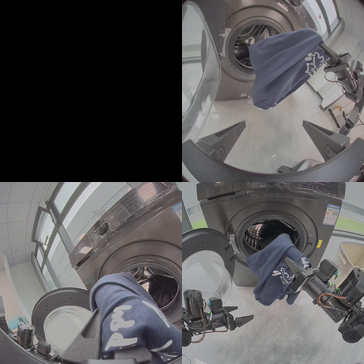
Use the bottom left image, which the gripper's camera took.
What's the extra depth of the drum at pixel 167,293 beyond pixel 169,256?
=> around 13.5 centimetres
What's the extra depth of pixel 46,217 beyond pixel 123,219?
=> around 169.3 centimetres
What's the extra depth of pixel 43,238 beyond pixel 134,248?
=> around 216.3 centimetres
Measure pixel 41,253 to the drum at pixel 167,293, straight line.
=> around 336.0 centimetres
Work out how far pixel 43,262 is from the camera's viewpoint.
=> around 290.7 centimetres
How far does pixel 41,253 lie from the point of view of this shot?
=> around 266.3 centimetres
